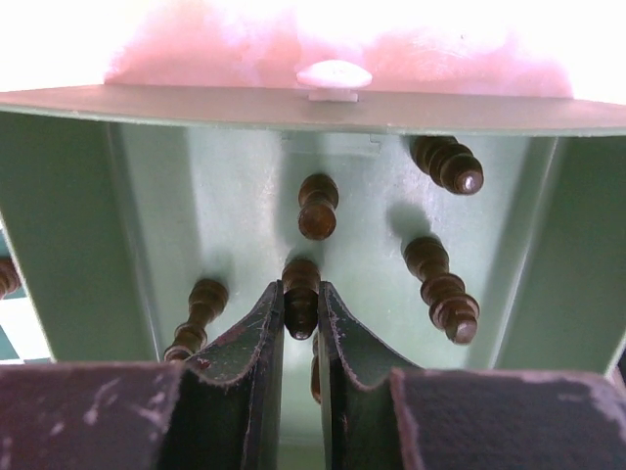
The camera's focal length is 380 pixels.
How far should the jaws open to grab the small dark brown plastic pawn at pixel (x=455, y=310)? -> ~0.015 m
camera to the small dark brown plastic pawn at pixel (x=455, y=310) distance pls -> ~0.123 m
